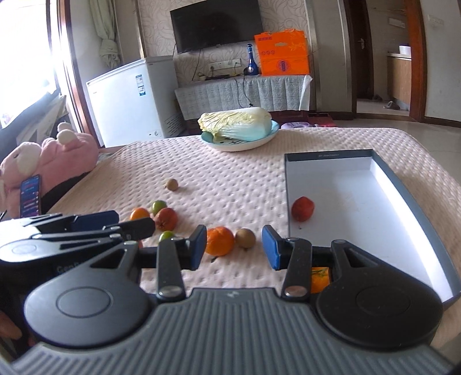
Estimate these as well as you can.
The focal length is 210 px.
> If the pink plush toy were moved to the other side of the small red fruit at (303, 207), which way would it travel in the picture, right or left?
Right.
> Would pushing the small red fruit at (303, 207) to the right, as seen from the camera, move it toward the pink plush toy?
No.
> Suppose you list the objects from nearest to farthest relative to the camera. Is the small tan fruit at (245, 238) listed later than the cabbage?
No.
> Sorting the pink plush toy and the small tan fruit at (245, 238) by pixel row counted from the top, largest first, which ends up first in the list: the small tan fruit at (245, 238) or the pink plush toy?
The small tan fruit.
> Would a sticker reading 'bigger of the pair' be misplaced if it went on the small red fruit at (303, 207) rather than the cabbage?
Yes.
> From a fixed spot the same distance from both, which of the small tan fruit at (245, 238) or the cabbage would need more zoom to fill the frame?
The small tan fruit.
